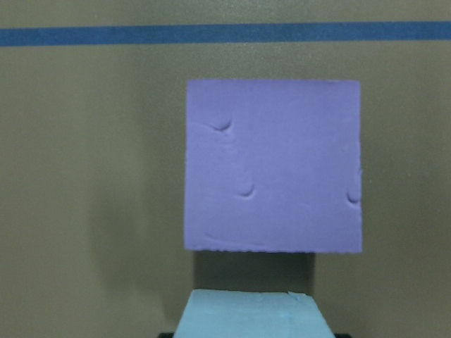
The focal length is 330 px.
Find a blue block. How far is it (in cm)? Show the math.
Pixel: (215, 313)
Edges: (183, 313), (320, 313)
Size in pixels = 320 − 183 = 137 px
True size ≈ 6.0 cm
Distance = focal length × true size / size in pixels = 330 × 6.0 / 137 = 14.5 cm
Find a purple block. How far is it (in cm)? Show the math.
Pixel: (273, 181)
Edges: (186, 165), (360, 165)
Size in pixels = 360 − 186 = 174 px
True size ≈ 6.0 cm
Distance = focal length × true size / size in pixels = 330 × 6.0 / 174 = 11.4 cm
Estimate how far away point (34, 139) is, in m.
0.178
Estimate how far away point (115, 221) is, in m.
0.175
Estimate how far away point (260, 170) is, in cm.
11.3
